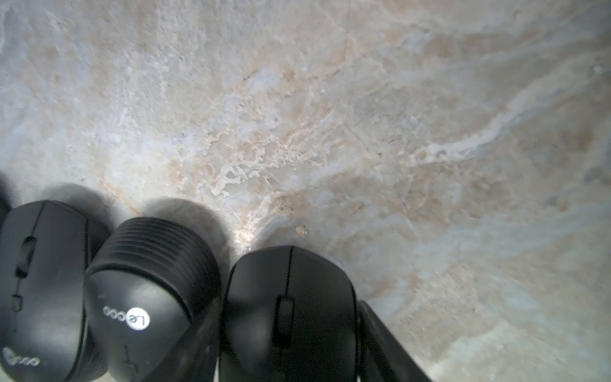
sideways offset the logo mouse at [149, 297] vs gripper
left 6.0 cm

